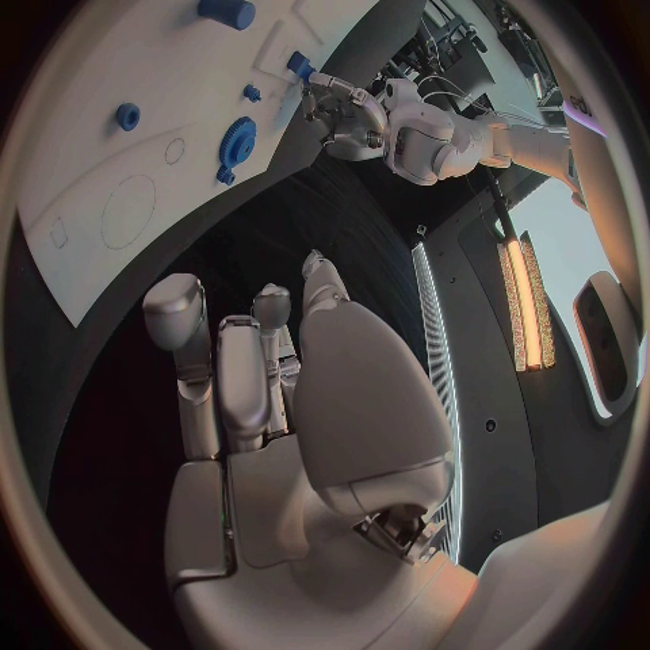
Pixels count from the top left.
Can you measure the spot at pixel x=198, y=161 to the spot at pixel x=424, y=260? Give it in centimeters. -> 241.5 centimeters
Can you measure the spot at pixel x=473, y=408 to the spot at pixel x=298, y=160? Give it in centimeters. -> 153.9 centimeters
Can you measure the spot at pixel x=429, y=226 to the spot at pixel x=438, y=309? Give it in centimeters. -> 113.3 centimeters
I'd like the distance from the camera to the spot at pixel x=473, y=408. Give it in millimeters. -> 968 millimeters
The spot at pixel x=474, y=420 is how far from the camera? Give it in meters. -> 0.923 meters
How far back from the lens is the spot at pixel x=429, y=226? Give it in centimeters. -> 210.5 centimeters
